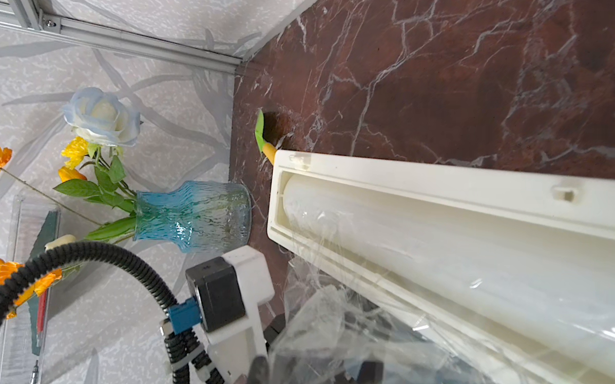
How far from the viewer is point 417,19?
319 mm

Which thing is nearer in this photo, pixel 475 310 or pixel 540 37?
pixel 475 310

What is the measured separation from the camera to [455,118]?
284mm

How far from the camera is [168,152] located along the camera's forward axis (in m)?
0.716

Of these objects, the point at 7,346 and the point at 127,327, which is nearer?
the point at 7,346

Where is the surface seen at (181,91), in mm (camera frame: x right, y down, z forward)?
(-279, -208, 724)

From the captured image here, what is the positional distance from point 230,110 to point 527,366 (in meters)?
0.724

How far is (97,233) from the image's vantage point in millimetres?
533

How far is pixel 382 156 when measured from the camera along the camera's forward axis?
1.149 ft

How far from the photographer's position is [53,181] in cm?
60.9

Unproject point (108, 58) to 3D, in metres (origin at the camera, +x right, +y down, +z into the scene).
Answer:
(-0.404, -0.253, 0.645)

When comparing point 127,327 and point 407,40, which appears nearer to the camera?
point 407,40

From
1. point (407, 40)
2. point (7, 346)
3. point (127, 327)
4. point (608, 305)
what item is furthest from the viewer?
point (127, 327)

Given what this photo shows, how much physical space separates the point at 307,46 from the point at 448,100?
25.3 centimetres

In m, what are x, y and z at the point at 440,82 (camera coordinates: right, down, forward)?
(0.108, -0.085, 0.297)

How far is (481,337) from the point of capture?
7.25 inches

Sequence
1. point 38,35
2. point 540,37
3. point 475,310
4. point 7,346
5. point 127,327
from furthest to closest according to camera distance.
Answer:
point 127,327 → point 38,35 → point 7,346 → point 540,37 → point 475,310

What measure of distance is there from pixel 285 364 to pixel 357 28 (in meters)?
0.370

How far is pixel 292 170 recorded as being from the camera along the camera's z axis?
13.61 inches

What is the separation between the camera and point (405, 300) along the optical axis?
0.737ft

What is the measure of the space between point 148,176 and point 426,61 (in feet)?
1.938

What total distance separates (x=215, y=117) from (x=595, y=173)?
2.244 feet

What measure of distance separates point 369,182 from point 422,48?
0.465 feet
